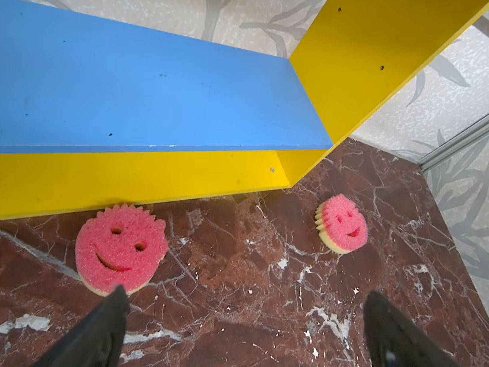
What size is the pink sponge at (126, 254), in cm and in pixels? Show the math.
Physical span ≈ 9.9 cm
Endpoints: (81, 228), (155, 271)
Span in the image = √((155 − 81)² + (271 − 228)²) = 86 px
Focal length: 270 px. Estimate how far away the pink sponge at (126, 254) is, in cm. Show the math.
Distance = focal length × physical span / span in the image = 270 × 9.9 / 86 = 31.1 cm
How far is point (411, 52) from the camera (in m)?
0.348
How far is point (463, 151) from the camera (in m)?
0.830
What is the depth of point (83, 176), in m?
0.376
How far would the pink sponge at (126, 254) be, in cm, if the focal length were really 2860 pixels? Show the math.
Distance = focal length × physical span / span in the image = 2860 × 9.9 / 86 = 329.2 cm
